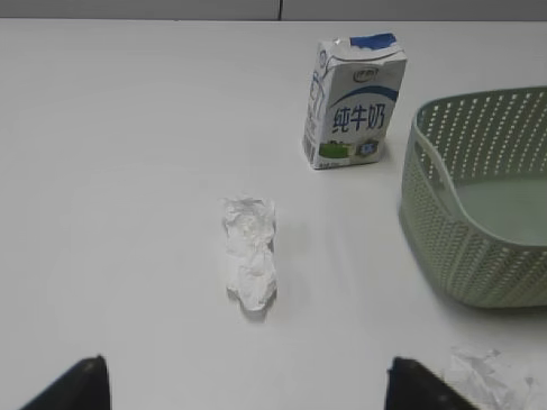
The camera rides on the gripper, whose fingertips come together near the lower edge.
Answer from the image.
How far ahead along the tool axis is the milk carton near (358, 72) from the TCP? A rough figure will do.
35 centimeters
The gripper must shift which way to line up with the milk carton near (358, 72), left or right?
right
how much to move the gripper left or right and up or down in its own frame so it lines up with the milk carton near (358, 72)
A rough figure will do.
right 9 centimeters / up 5 centimeters
